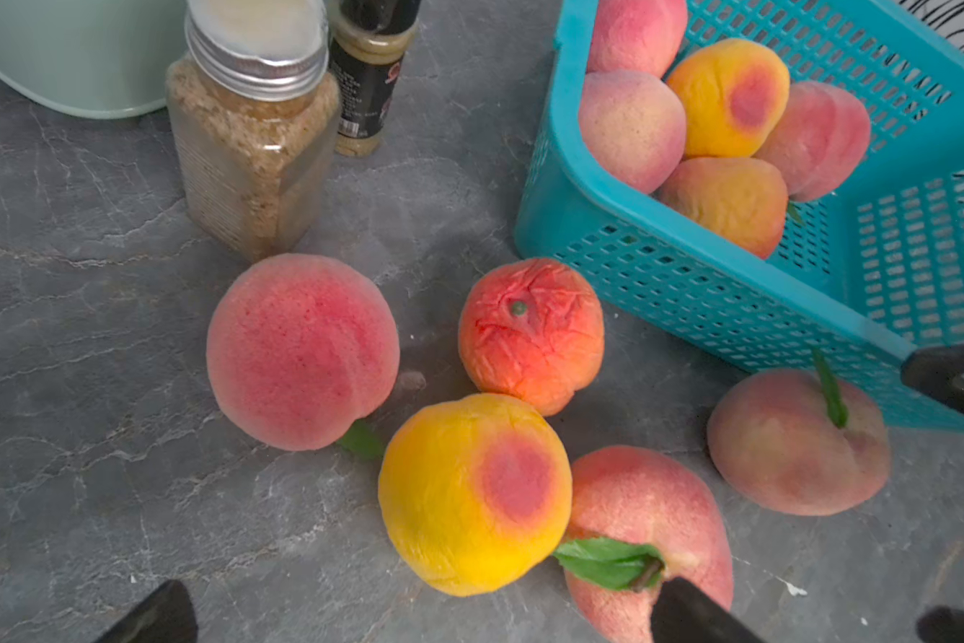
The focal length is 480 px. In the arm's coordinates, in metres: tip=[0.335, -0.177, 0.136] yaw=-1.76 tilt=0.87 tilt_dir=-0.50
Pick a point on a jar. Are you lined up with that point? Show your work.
Jar: at (250, 88)
Where the gripper would land if lowered vertically: (320, 554)
Gap right in the picture: about -0.046 m
Gap up in the picture: about 0.129 m
Picture right, in the arm's axes = (cos(yaw), sin(yaw)) = (cos(-1.76), sin(-1.76)) = (-0.188, -0.982)
Picture up, in the arm's axes = (-sin(yaw), cos(yaw)) = (0.982, -0.188)
Move = gap right * picture right + gap up * picture up = -0.046 * (-0.188, -0.982) + 0.129 * (0.982, -0.188) = (0.135, 0.021) m
Target = tip + move = (0.335, -0.177) + (0.135, 0.021) = (0.470, -0.156) m
Distance to move = sqrt(0.135^2 + 0.021^2) = 0.137 m
Lined up (within 0.02 m)? 0.137 >= 0.02, so no
